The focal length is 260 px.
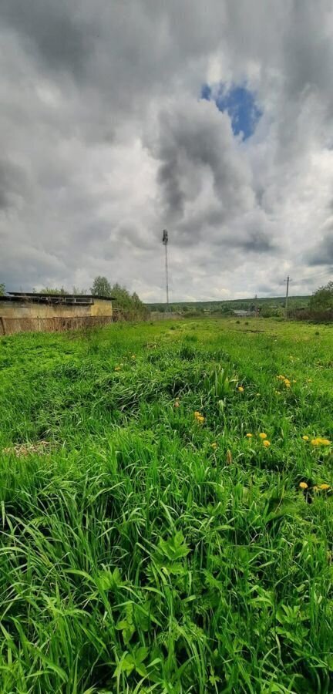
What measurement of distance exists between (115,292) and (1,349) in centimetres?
4687

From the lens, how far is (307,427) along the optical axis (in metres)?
2.81

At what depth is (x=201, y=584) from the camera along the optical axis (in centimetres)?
119

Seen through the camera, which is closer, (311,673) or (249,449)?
(311,673)

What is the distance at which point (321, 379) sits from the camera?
4434 mm

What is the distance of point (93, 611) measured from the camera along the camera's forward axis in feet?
3.42

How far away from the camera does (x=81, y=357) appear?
692 cm

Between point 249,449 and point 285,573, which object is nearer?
point 285,573

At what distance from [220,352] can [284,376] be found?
1.49 m

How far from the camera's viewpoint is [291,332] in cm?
1561

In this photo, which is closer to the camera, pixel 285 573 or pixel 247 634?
pixel 247 634

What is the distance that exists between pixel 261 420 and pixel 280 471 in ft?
2.31

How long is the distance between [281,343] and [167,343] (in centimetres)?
400

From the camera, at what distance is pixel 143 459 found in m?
1.94

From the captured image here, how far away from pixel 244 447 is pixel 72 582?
1.59 meters

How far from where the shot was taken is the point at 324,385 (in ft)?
13.1

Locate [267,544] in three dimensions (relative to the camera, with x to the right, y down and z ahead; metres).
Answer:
(0.55, 1.08, 1.43)

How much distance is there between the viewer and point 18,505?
5.30ft

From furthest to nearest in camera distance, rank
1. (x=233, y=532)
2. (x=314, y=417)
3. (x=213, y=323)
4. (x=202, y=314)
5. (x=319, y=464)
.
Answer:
(x=202, y=314), (x=213, y=323), (x=314, y=417), (x=319, y=464), (x=233, y=532)

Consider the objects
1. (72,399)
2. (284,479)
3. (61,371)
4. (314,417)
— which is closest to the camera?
(284,479)

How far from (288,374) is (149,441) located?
3.19m

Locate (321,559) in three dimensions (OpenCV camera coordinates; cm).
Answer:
(77, 106, 131)

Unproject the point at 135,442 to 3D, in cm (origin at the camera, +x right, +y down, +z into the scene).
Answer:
(-25, 78, 213)
